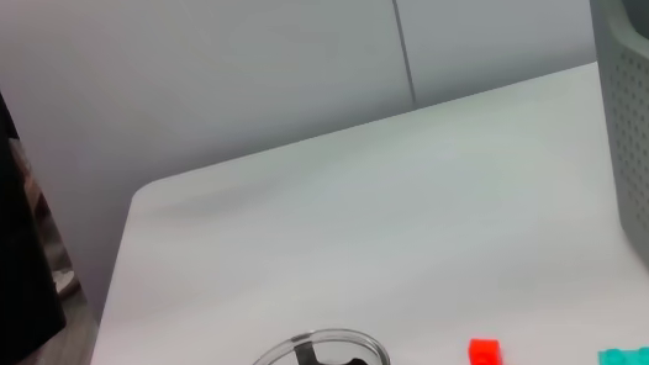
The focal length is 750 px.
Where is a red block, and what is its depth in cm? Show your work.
Pixel: (483, 349)
Edges: (469, 357), (501, 357)
Span in the image = 501 - 469 = 32 px
True span: about 1.7 cm
Distance from the camera = focal length * true span / span in the image = 750 * 1.7 / 32 = 39.8 cm
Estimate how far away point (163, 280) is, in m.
0.574
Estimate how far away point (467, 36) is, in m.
0.807
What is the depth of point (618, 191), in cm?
47.4
